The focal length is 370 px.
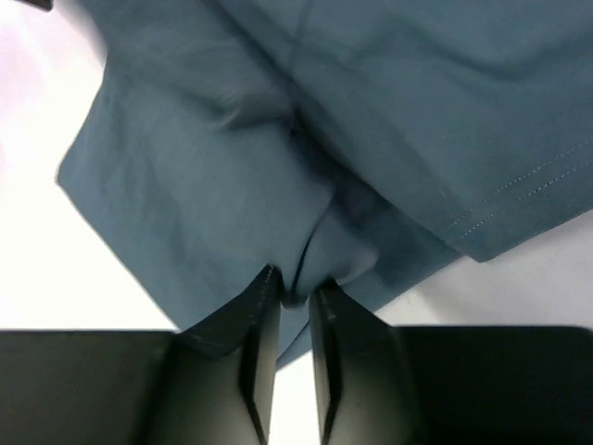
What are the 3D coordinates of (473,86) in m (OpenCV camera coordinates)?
(0.071, -0.053, 0.143)

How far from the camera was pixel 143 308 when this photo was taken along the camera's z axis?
0.284 metres

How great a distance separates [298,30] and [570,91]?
110 mm

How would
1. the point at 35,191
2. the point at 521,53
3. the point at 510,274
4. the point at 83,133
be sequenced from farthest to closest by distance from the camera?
the point at 35,191
the point at 83,133
the point at 510,274
the point at 521,53

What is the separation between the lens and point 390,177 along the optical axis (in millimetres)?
160

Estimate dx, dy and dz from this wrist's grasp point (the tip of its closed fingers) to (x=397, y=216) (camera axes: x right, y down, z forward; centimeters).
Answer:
(4.9, -2.3, 2.4)

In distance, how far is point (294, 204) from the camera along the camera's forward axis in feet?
0.459

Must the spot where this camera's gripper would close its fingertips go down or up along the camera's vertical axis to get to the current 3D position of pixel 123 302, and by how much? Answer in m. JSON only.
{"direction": "down", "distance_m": 0.046}

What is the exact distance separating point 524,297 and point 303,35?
150 millimetres

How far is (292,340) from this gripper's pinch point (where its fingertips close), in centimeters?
6.8

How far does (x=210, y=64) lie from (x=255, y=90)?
0.075 feet

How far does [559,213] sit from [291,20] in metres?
0.137

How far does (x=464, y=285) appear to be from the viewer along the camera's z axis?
0.165m

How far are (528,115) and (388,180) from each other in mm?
57

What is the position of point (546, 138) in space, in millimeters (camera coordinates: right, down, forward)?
(95, -31, 135)

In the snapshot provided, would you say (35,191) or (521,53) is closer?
(521,53)

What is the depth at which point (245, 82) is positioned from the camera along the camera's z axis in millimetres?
155

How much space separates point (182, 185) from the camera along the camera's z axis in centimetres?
18.6

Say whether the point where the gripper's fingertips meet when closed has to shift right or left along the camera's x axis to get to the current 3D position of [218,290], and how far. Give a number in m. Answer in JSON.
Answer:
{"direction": "left", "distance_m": 0.042}

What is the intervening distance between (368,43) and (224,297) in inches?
5.75

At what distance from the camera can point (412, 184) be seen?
6.18 inches

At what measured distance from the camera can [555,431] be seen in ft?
0.092

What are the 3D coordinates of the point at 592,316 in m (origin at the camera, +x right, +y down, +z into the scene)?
(0.119, 0.038, 0.144)

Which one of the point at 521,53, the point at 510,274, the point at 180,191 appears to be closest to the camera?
the point at 521,53

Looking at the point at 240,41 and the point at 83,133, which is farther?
the point at 83,133

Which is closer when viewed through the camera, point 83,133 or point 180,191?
point 180,191

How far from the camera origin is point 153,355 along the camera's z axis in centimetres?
3.3
